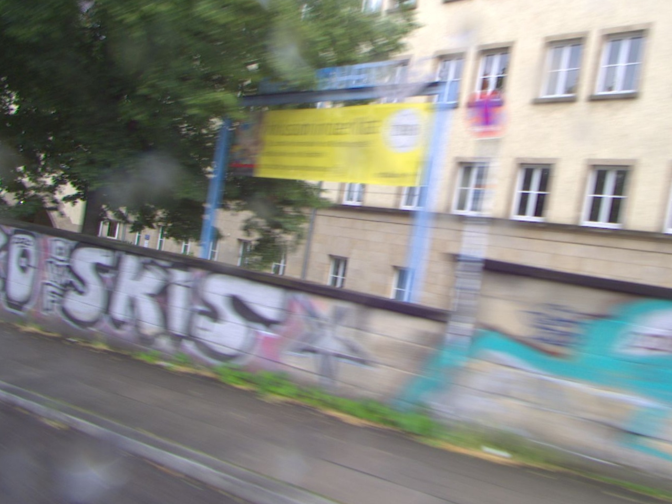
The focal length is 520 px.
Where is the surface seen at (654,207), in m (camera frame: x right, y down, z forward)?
(8.84, -1.23, 13.55)

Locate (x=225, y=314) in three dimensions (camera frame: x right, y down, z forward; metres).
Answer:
(-1.33, 0.75, 6.55)

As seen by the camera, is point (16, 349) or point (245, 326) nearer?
point (245, 326)

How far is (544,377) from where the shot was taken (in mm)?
4416

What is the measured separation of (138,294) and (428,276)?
12423mm

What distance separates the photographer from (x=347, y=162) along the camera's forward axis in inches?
283

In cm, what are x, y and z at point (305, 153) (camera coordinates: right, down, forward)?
(-42, -136, 779)

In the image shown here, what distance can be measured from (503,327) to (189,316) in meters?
4.03

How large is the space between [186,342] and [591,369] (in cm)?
486

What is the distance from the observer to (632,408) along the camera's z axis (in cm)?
399

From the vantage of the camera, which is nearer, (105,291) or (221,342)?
(221,342)

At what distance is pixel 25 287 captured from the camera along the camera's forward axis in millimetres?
8906

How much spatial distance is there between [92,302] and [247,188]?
10.3 ft

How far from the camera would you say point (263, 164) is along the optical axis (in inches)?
328

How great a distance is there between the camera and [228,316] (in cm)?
651

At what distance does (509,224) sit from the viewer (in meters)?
16.2

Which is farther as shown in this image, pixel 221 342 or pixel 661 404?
pixel 221 342

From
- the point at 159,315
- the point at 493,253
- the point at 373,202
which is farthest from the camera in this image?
the point at 373,202

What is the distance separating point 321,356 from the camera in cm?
571

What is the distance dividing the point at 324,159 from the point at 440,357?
3.54 meters

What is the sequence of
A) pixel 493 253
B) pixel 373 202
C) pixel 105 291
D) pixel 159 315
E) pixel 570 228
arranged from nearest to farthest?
pixel 159 315 → pixel 105 291 → pixel 570 228 → pixel 493 253 → pixel 373 202

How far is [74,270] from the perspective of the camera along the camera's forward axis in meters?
8.25

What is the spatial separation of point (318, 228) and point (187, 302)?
15877 millimetres
